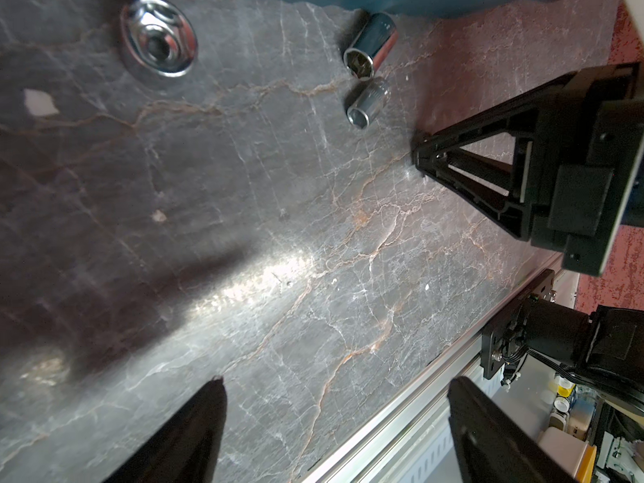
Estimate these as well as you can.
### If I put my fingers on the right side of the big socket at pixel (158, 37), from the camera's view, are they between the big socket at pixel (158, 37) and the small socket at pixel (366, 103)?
yes

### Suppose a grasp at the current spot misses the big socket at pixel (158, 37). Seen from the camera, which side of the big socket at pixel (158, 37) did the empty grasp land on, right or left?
right

